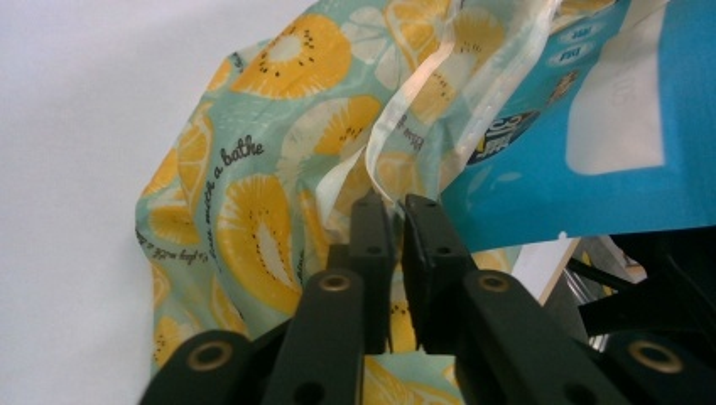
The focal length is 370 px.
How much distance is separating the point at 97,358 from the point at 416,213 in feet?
0.69

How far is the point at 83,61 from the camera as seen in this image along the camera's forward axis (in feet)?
0.81

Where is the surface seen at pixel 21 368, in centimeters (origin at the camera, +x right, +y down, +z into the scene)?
(-17.4, 8.6, 18.9)

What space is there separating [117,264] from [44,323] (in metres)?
0.04

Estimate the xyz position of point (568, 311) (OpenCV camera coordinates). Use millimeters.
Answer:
(315, 163, 546)

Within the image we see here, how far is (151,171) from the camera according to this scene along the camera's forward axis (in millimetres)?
246

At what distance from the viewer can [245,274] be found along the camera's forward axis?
5.70 inches

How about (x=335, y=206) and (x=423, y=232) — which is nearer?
(x=423, y=232)

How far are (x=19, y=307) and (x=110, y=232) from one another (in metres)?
0.06

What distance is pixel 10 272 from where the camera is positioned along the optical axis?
0.20m

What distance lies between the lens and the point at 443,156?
5.58 inches

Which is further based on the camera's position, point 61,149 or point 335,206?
point 61,149

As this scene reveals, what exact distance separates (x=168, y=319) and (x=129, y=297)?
3.6 cm

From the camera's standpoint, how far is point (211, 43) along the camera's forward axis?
300mm

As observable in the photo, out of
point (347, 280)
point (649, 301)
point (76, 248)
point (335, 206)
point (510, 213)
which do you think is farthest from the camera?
point (649, 301)

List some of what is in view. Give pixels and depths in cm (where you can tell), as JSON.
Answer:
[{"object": "bag", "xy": [254, 210], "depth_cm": 14.5}, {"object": "pouch", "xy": [573, 178]}]

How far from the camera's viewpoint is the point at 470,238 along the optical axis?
0.10 m

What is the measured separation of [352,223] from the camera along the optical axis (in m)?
0.09
